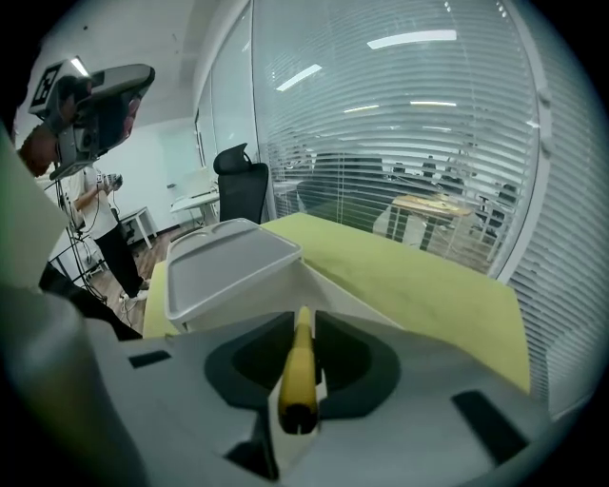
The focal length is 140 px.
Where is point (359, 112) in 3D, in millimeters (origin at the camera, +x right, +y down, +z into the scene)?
(158, -370, 316)

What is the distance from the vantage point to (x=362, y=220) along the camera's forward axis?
1.535ft

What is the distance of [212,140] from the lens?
1308 mm

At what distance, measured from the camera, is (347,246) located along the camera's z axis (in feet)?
1.199

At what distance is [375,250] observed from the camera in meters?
0.340

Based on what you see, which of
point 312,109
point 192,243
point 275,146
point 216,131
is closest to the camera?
point 192,243

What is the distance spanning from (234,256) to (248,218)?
26.62 inches

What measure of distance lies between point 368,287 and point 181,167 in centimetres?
401.9

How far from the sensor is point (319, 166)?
51.7cm

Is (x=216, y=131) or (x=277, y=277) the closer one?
(x=277, y=277)

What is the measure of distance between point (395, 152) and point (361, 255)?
0.941 ft

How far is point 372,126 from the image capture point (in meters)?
0.311

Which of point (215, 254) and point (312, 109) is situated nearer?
point (215, 254)

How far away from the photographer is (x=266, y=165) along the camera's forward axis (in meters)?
0.690

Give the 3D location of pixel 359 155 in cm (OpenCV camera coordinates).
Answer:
(16.7, -26.2, 38.5)

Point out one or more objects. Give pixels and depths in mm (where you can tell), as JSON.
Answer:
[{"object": "person", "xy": [106, 224]}, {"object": "grey box", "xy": [229, 262], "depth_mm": 195}, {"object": "yellow utility knife", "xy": [297, 366]}]

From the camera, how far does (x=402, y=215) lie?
0.358 metres

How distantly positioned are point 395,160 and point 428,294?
332 millimetres
